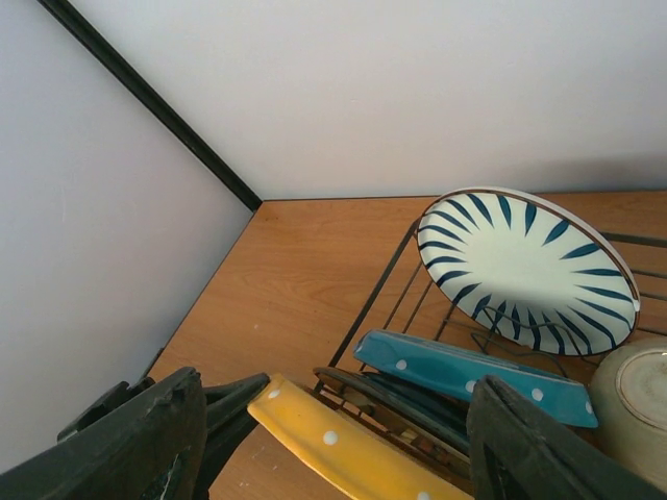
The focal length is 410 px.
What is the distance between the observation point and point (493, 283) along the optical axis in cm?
41.1

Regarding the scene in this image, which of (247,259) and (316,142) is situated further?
(247,259)

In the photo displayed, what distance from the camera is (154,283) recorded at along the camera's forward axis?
0.868 m

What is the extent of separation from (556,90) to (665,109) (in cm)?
9.8

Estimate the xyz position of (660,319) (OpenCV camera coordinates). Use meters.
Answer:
(0.304, 0.066, 0.374)

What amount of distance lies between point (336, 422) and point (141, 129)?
81.1cm

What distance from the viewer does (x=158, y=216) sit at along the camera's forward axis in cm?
86.4

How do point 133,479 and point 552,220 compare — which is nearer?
point 133,479

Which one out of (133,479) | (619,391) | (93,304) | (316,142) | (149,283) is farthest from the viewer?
(149,283)

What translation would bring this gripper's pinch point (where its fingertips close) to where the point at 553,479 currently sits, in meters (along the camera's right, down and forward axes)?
(0.031, 0.002, -0.036)

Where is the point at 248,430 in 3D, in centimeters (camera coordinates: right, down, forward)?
(-4.9, 10.6, 23.6)

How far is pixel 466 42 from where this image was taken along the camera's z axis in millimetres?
424

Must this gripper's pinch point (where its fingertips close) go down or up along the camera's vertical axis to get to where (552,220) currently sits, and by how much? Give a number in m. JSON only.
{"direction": "up", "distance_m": 0.054}

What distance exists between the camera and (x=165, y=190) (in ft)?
2.859

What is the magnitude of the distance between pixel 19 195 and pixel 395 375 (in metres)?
0.742

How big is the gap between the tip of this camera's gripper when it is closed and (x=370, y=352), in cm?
19.5

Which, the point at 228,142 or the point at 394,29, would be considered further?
the point at 228,142

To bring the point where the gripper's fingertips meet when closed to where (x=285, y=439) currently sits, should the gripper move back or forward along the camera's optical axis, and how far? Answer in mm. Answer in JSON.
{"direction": "forward", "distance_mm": 101}

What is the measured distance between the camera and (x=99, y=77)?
765 mm

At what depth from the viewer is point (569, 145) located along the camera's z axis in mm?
468

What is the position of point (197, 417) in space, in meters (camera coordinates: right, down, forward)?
(-0.031, 0.038, 0.092)

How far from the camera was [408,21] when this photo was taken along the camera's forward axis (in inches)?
17.16

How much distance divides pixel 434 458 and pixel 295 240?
0.605 metres

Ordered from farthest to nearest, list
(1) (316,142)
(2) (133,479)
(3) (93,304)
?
(3) (93,304) > (1) (316,142) > (2) (133,479)

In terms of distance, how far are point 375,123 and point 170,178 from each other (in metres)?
0.503

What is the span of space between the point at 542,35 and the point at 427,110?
16.3 cm

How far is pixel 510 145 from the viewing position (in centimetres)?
51.0
